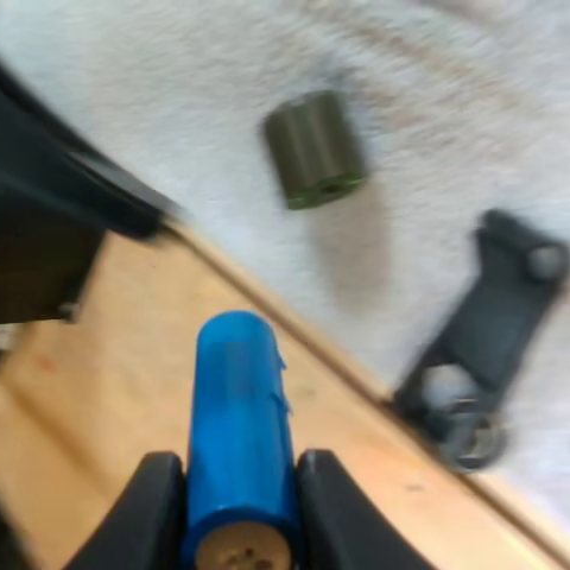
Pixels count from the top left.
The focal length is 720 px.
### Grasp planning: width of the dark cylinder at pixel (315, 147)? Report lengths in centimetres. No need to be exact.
The width across the dark cylinder at pixel (315, 147) works out to 4cm.

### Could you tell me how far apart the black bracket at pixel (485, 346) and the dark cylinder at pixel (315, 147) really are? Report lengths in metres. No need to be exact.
The distance of the black bracket at pixel (485, 346) from the dark cylinder at pixel (315, 147) is about 0.11m.

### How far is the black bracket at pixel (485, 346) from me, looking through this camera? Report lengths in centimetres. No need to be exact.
The range from the camera to the black bracket at pixel (485, 346) is 29cm.

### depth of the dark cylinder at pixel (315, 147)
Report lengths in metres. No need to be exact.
In camera coordinates, the dark cylinder at pixel (315, 147) has a depth of 0.32m.

